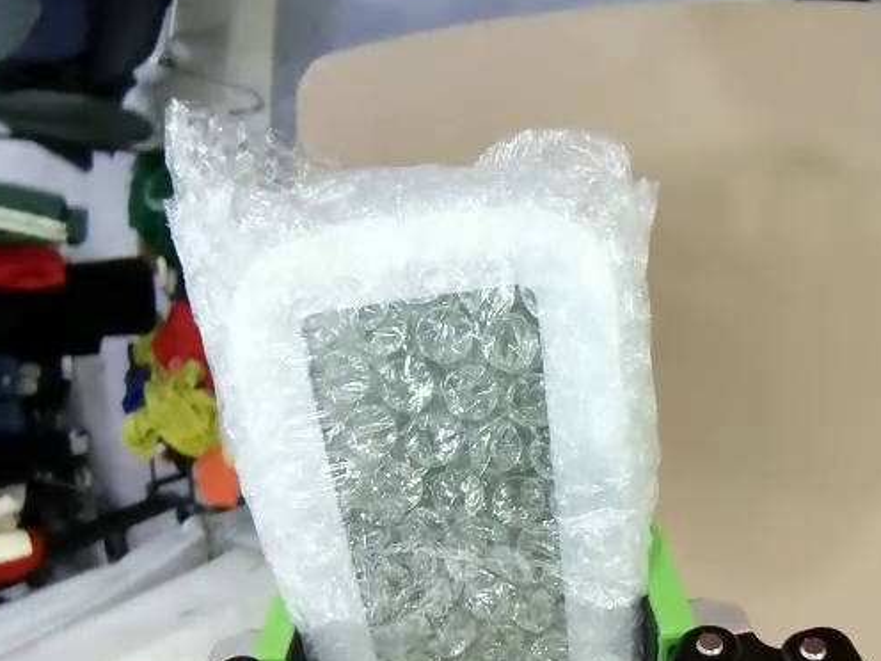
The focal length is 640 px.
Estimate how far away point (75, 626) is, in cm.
136.6
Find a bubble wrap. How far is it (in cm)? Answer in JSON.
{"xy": [425, 333], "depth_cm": 10.1}
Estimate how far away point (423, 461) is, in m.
0.107
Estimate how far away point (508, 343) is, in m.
0.101
